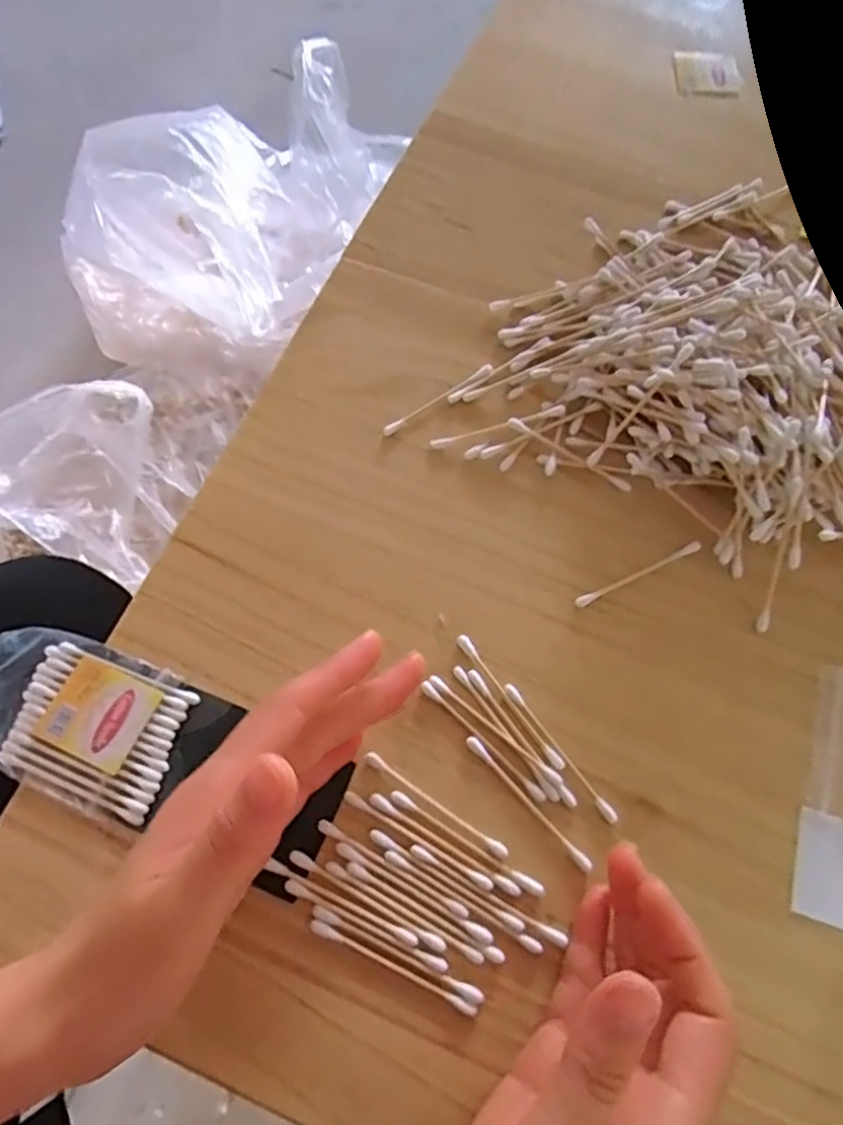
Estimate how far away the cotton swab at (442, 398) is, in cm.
36.1
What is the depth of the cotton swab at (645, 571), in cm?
32.4
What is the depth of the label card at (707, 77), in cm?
45.5
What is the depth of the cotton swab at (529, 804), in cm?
28.6
